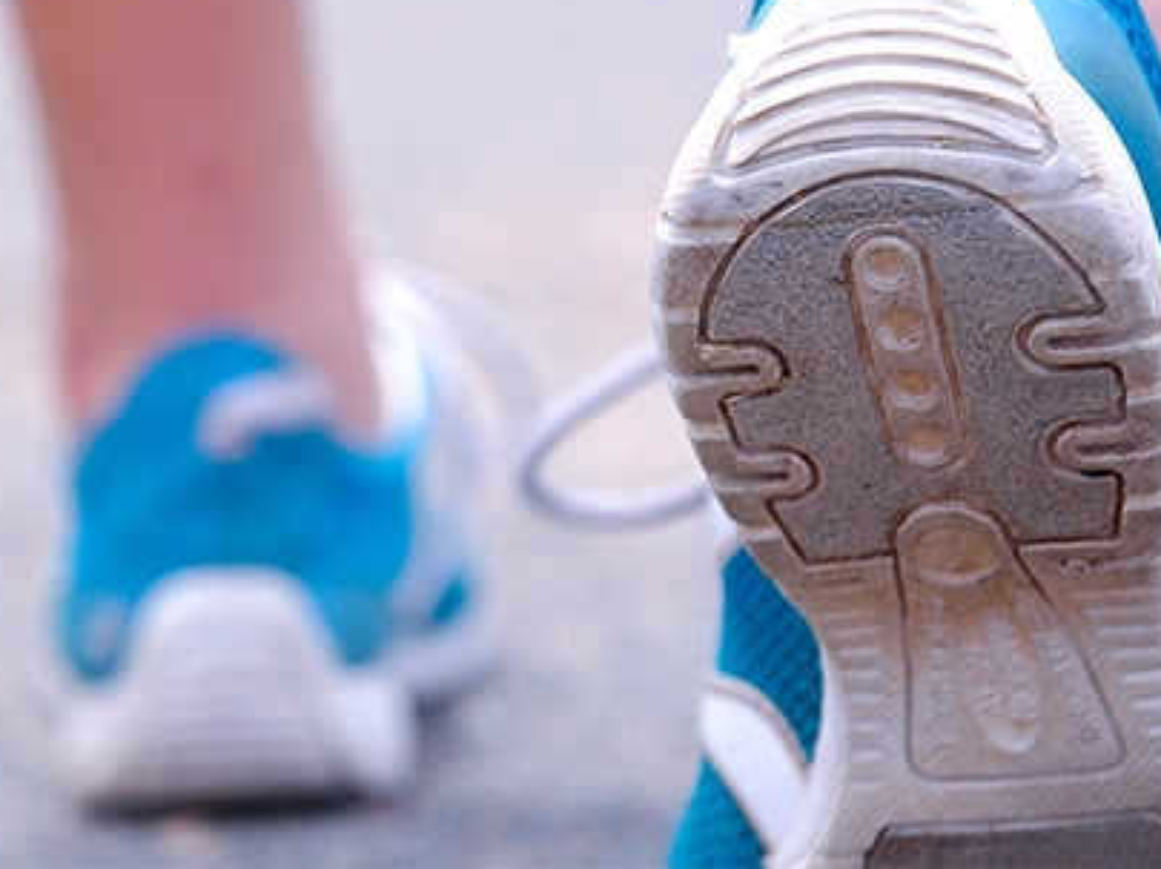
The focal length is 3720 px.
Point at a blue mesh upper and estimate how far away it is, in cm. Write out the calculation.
Location: (227, 511)
Edges: (78, 506), (408, 517)
Span in the image = sqrt((408 - 78)**2 + (517 - 506)**2) = 330 px
Real span ~ 7.4 cm
Depth = focal length * real span / span in the image = 3720 * 7.4 / 330 = 83.4 cm
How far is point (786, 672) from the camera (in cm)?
64.1
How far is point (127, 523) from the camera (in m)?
0.83
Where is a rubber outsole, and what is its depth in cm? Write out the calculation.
Location: (245, 701)
Edges: (61, 712), (485, 666)
Span in the image = sqrt((485 - 61)**2 + (712 - 666)**2) = 426 px
Real span ~ 9.4 cm
Depth = focal length * real span / span in the image = 3720 * 9.4 / 426 = 82.1 cm
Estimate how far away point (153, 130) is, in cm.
81.9
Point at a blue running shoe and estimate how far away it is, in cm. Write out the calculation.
Location: (270, 572)
Edges: (127, 801), (431, 308)
Span in the image = sqrt((431 - 127)**2 + (801 - 308)**2) = 579 px
Real span ~ 12.9 cm
Depth = focal length * real span / span in the image = 3720 * 12.9 / 579 = 82.9 cm
